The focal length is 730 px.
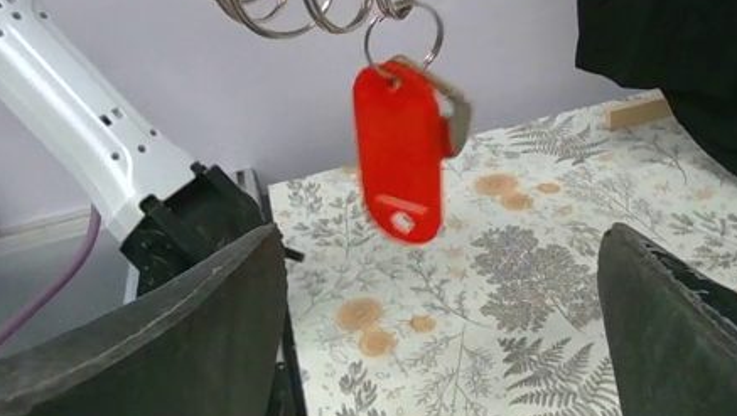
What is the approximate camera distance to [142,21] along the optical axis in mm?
756

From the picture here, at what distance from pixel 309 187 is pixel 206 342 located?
0.706m

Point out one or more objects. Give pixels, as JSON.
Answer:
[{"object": "red tag", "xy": [402, 149]}]

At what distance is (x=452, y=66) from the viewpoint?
0.834 metres

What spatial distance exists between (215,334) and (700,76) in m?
0.633

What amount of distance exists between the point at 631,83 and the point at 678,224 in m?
0.135

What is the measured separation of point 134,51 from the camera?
77.2cm

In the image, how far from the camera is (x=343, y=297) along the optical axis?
0.635m

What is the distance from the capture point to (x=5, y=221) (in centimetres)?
82.8

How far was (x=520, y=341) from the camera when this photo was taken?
54.9 centimetres

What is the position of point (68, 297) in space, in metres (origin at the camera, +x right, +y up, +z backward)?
(-0.275, -0.081, -0.712)

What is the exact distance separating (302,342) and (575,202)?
29.0 cm

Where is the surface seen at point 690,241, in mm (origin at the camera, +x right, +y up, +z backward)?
(278, -30, -608)

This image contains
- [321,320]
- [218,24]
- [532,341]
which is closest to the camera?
[532,341]

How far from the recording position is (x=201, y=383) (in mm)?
103

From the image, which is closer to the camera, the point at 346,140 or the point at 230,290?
the point at 230,290

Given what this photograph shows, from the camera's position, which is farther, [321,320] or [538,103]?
[538,103]

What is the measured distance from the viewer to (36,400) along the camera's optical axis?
0.222ft
